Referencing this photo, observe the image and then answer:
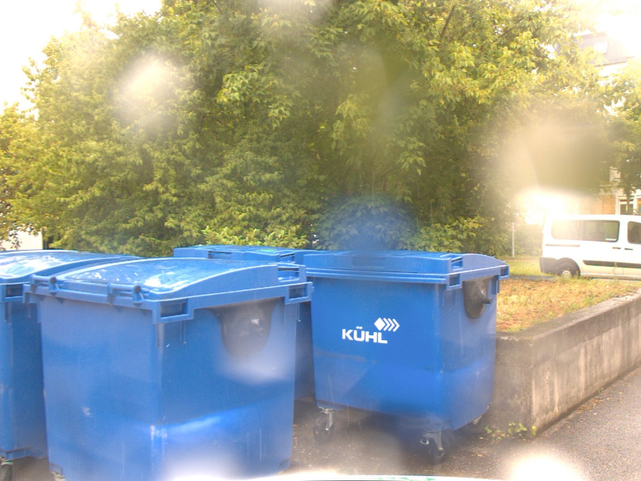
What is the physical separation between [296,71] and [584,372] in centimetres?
462

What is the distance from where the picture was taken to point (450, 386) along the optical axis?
4013mm

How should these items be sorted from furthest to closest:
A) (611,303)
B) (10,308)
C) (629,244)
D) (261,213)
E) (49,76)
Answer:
(629,244) > (49,76) > (261,213) > (611,303) > (10,308)

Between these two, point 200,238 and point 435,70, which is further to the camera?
point 200,238

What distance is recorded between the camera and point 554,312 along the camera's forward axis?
6020 mm

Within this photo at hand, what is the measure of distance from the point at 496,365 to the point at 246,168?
4820 mm

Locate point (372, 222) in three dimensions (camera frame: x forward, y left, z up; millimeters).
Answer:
(8791, -714, 234)

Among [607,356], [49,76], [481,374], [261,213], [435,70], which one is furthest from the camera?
[49,76]

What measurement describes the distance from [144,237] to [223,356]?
612 cm

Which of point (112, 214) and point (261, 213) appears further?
point (112, 214)

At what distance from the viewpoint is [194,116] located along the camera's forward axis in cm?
821

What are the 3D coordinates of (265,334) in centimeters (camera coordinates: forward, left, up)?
(316, 27, -43)

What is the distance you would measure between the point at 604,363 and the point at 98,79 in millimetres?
7373

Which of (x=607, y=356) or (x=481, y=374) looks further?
(x=607, y=356)

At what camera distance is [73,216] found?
983cm

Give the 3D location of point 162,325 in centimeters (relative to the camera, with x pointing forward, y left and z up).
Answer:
(277, 67, -34)

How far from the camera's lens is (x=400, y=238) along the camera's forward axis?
8.76 m

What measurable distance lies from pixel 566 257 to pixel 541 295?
1178 cm

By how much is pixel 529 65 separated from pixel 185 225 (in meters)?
4.59

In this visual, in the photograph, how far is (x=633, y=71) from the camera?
853 cm

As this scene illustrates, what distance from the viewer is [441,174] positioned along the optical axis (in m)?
10.2

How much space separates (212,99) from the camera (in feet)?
29.0

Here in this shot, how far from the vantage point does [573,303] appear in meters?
6.38
